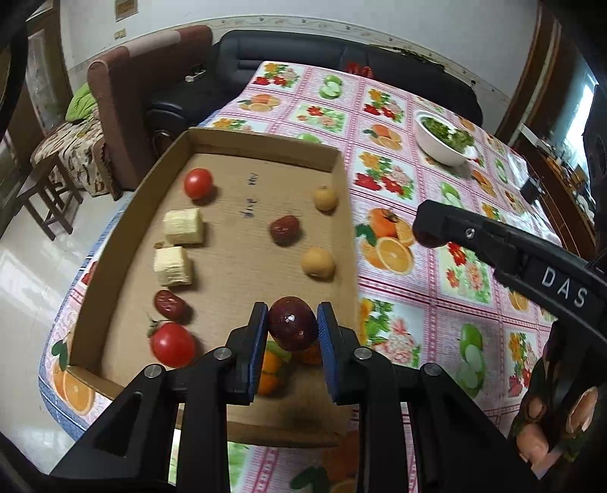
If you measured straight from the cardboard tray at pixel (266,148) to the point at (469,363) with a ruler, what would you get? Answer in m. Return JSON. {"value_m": 0.35}
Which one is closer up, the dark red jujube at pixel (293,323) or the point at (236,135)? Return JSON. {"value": "dark red jujube at pixel (293,323)"}
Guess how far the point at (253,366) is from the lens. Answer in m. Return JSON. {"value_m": 0.07}
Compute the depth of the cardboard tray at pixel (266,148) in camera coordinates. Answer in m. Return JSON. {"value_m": 0.28}
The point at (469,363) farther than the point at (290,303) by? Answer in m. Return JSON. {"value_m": 0.05}
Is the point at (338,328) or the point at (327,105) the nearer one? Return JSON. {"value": "point at (338,328)"}
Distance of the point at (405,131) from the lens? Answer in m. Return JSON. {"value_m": 0.41}
